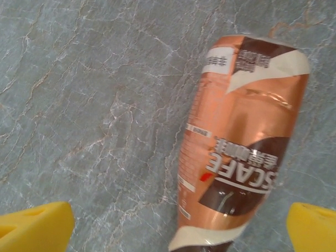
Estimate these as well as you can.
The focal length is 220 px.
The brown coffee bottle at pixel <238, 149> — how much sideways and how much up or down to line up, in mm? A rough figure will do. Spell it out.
right twenty-nine millimetres; up eighteen millimetres
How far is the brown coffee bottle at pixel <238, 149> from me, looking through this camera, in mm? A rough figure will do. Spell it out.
one hundred six millimetres
